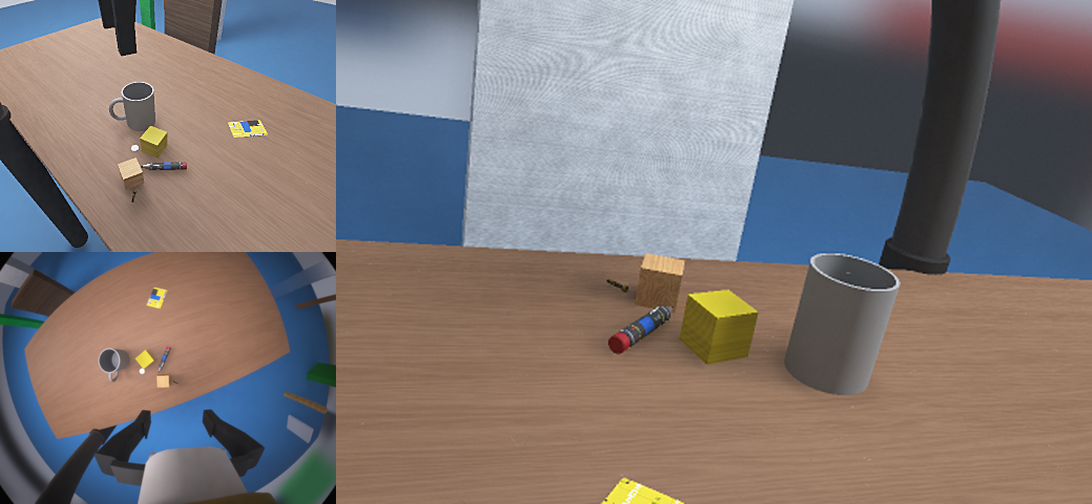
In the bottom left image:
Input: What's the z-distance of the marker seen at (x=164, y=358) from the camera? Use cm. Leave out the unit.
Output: 42.1
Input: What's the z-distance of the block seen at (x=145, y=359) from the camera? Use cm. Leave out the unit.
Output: 39.3
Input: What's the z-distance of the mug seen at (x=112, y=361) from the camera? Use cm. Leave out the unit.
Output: 43.4
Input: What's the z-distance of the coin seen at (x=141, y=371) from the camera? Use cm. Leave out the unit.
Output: 44.2
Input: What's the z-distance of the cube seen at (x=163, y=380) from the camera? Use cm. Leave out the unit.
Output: 41.0
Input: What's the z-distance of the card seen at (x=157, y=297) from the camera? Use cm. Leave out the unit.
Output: 39.5
